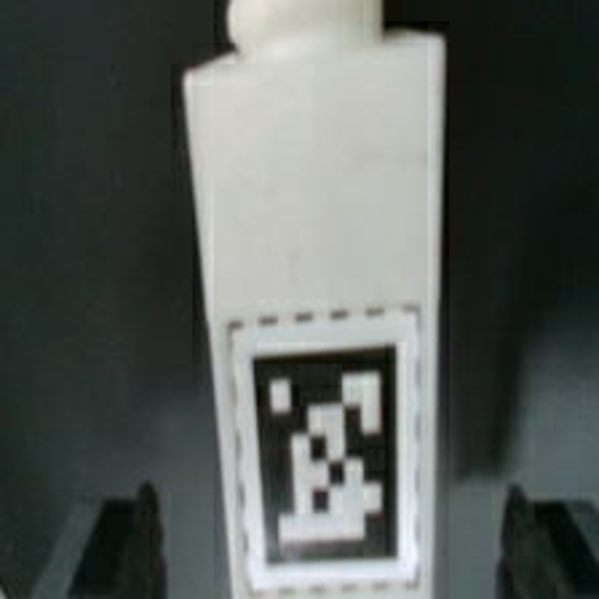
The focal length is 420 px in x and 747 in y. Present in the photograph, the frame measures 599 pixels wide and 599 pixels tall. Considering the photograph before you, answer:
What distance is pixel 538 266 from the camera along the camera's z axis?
0.273 ft

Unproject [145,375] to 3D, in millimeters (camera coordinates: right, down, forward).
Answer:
(-34, 10, 92)

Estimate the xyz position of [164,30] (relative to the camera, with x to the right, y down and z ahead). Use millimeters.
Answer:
(-26, -27, 78)

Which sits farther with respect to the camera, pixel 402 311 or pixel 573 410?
pixel 573 410

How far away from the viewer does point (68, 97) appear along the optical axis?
0.265 feet

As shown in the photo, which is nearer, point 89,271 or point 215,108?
point 215,108

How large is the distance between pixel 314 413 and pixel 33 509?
76 millimetres

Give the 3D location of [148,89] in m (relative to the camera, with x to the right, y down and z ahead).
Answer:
(-0.029, -0.022, 0.080)

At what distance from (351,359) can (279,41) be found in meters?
0.03

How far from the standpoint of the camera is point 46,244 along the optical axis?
0.284 ft

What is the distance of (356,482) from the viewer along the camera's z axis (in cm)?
6.7

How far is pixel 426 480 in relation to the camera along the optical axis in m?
0.07

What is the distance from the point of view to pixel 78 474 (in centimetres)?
9.7

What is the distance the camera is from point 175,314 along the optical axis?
8.9cm

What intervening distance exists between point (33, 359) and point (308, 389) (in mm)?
66

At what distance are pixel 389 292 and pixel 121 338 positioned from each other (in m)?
0.06

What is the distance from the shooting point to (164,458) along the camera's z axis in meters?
0.10

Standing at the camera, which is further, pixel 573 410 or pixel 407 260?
pixel 573 410

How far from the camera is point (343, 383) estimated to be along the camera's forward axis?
0.211 feet

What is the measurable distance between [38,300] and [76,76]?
1.13 inches

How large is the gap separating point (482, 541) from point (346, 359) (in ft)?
0.18
